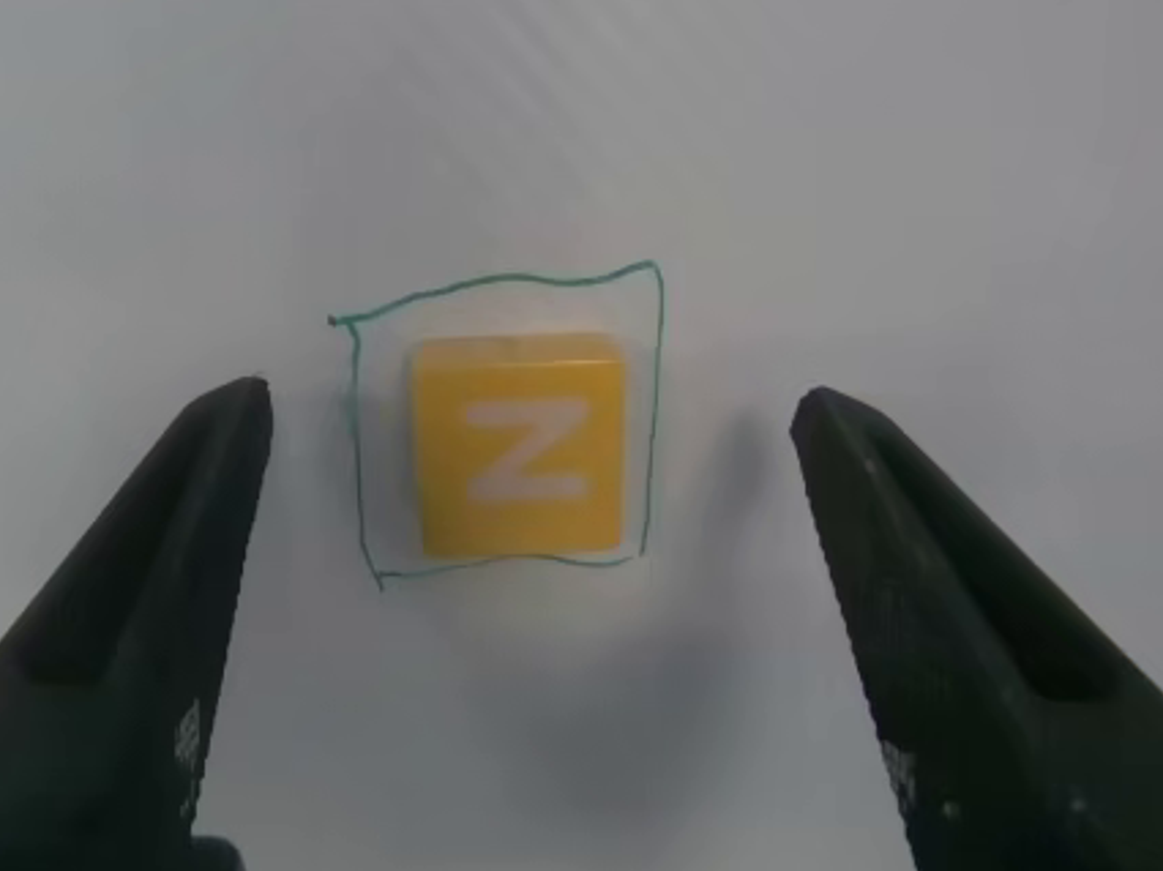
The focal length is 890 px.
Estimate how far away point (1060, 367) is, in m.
0.142
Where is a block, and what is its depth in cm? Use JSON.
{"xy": [517, 394], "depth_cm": 12.4}
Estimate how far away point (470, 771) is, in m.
0.166
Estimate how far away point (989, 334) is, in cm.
14.0
